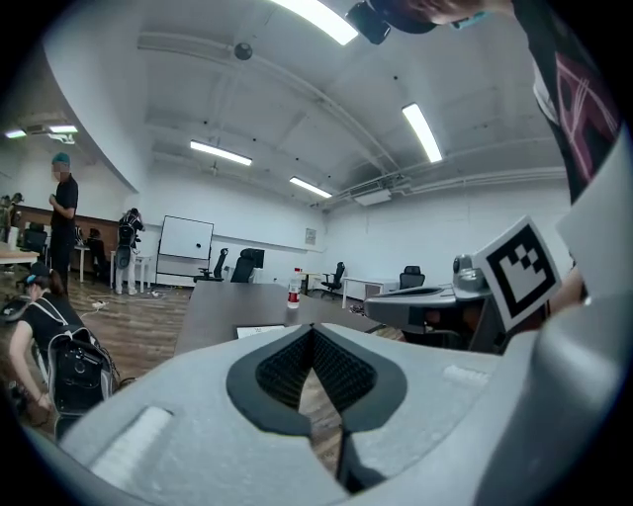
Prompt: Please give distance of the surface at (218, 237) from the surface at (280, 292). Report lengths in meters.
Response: Close to 3.238 meters.

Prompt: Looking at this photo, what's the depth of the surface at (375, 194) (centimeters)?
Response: That's 342.4 centimeters.

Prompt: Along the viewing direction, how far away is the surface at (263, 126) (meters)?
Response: It's about 2.280 meters away.

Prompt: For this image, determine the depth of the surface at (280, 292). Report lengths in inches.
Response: I'd say 47.5 inches.

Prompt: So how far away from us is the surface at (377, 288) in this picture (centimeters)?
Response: Approximately 371.0 centimeters.

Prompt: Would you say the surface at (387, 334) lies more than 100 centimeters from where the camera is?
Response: Yes.

